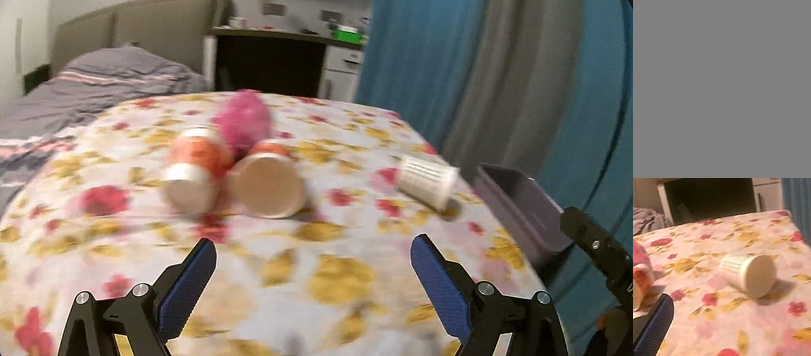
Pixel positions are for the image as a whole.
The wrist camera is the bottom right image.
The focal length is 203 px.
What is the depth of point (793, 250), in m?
0.432
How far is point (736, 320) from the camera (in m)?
0.276
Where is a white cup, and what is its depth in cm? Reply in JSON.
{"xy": [750, 274], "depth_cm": 29.4}
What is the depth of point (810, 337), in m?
0.227
